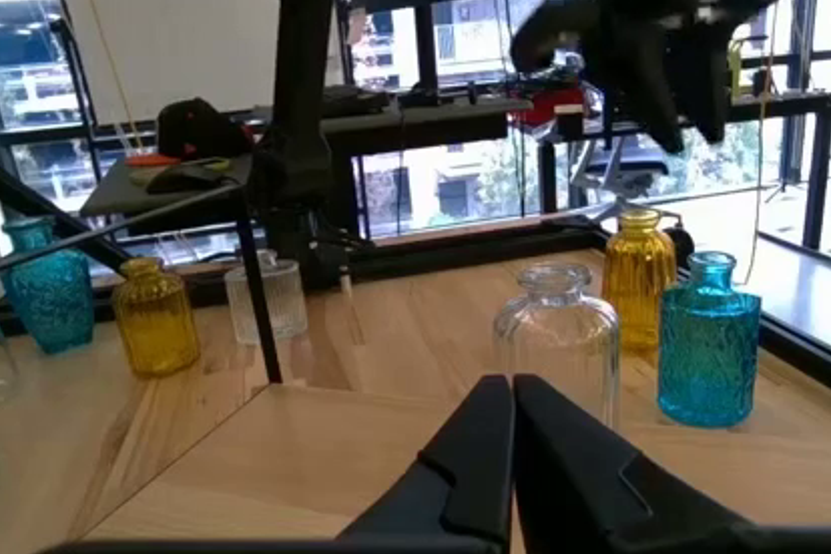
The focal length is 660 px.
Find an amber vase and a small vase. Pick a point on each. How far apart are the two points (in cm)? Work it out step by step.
Amber vase: pixel (149, 300), depth: about 56.2 cm
Small vase: pixel (47, 282), depth: about 61.6 cm
Offset across the image: about 12.4 cm
Depth offset = 61.6 - 56.2 = 5.4 cm
Distance = sqrt(offset across the image^2 + depth offset^2) = sqrt(12.4^2 + 5.4^2) = 13.5 cm
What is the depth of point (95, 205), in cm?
100.3
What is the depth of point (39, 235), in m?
0.638
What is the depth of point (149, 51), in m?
2.992
